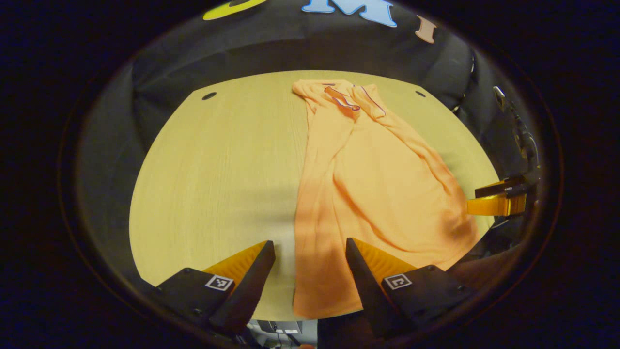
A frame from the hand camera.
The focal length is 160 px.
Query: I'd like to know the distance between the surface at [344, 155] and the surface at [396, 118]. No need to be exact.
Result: 0.21 meters.
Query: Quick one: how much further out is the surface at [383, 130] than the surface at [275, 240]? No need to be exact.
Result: 0.12 meters.
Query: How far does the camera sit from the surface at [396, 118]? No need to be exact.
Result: 0.30 meters.
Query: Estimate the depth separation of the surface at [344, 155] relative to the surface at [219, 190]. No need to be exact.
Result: 0.04 meters.
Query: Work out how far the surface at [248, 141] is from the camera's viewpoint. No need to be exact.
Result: 0.25 meters.
